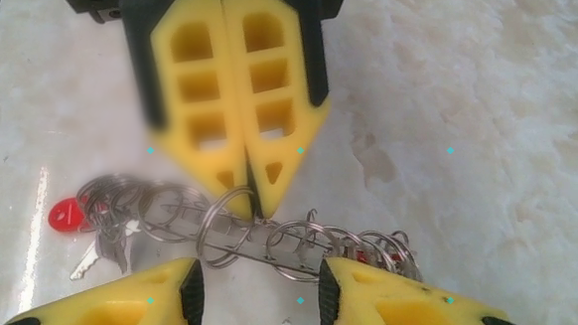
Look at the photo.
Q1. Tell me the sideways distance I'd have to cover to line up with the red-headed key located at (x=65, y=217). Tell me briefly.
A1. For the red-headed key located at (x=65, y=217): 11.5 cm left.

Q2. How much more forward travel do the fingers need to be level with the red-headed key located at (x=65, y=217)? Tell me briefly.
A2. About 11.5 cm, forward only.

